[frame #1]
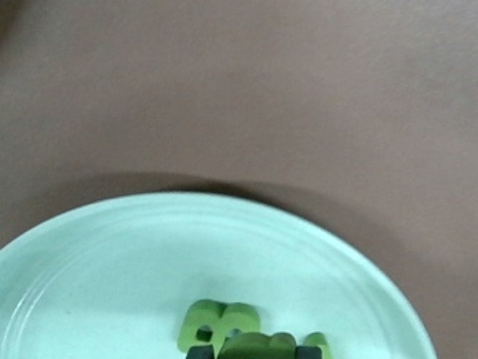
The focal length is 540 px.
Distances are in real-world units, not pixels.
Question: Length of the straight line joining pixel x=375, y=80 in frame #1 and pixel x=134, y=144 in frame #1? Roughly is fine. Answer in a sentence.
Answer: The distance from pixel x=375, y=80 in frame #1 to pixel x=134, y=144 in frame #1 is 4 inches.

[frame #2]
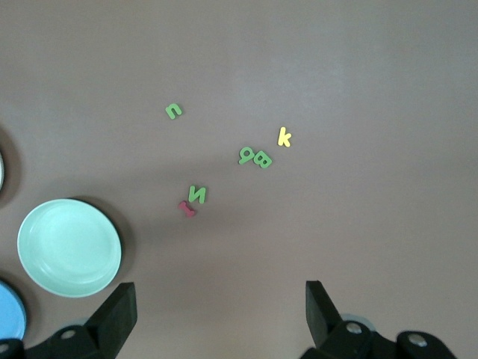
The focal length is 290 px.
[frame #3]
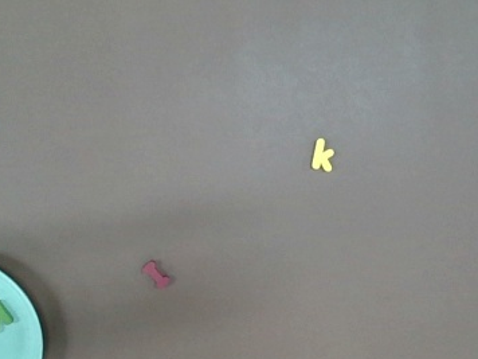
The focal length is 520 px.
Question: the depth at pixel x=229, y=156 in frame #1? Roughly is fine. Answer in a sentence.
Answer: Pixel x=229, y=156 in frame #1 appears at a camera distance of 8 inches.

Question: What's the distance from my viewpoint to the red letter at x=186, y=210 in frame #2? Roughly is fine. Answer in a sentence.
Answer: Looking through the camera, the red letter at x=186, y=210 in frame #2 is about 22 inches away.

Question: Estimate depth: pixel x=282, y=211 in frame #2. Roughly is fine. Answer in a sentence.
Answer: Pixel x=282, y=211 in frame #2 has a depth from the camera of 22 inches.

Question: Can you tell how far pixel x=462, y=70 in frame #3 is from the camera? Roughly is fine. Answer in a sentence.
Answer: The z-distance from the camera to pixel x=462, y=70 in frame #3 is 23 inches.

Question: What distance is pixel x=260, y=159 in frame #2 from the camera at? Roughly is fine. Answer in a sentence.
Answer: The camera's distance to pixel x=260, y=159 in frame #2 comes out to 21 inches.

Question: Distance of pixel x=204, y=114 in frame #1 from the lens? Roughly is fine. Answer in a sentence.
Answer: Along the camera's viewing axis, pixel x=204, y=114 in frame #1 is 8 inches out.

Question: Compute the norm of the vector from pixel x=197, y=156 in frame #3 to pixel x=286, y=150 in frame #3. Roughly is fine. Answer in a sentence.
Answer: A string stretched from pixel x=197, y=156 in frame #3 to pixel x=286, y=150 in frame #3 would measure 4 inches.

